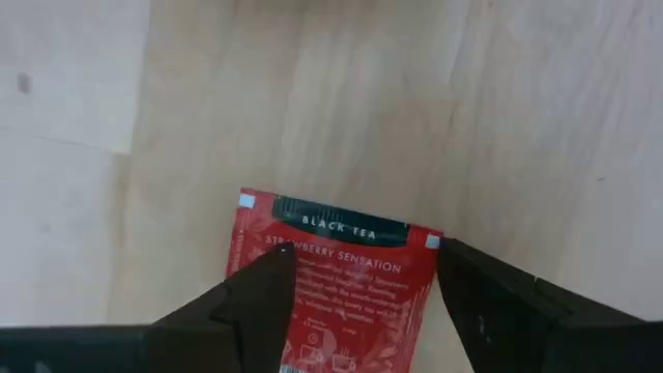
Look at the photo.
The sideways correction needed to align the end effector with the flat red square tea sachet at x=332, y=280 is 0.011 m to the left.
